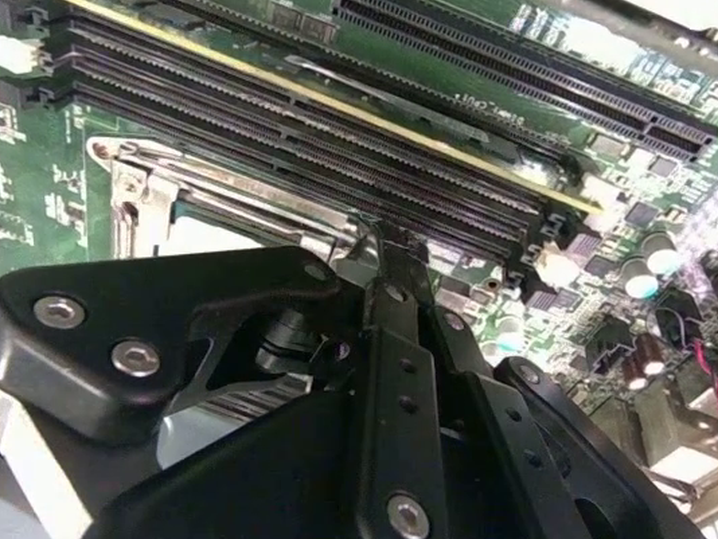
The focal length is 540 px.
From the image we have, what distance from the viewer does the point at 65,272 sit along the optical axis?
77 millimetres

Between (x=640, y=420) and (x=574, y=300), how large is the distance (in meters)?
0.049

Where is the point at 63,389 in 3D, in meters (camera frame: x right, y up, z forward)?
(-0.036, -0.015, 0.065)

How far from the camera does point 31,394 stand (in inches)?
2.62

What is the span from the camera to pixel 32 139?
165mm

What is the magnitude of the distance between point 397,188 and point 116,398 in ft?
0.337

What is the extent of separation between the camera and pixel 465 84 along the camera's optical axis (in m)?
0.131

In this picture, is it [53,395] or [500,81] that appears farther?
[500,81]

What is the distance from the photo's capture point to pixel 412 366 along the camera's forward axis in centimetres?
9.2

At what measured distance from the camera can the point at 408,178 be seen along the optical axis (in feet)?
0.474

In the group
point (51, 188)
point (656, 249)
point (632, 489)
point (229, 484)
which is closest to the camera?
point (229, 484)

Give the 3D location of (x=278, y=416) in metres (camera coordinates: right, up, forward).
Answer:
(-0.012, -0.021, 0.077)

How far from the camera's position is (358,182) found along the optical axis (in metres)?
0.151

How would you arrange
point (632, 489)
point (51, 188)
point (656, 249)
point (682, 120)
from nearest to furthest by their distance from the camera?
point (632, 489), point (682, 120), point (656, 249), point (51, 188)

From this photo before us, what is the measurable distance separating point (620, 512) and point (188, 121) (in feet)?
0.450

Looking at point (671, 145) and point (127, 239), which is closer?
point (671, 145)

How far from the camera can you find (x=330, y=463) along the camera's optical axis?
7.3 centimetres

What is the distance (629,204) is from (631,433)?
0.259 feet

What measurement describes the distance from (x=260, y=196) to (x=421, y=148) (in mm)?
52

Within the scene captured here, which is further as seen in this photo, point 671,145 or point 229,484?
point 671,145

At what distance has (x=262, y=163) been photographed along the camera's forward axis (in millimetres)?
152

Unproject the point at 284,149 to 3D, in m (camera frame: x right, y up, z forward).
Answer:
(-0.021, 0.034, 0.151)

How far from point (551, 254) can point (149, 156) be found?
0.117m
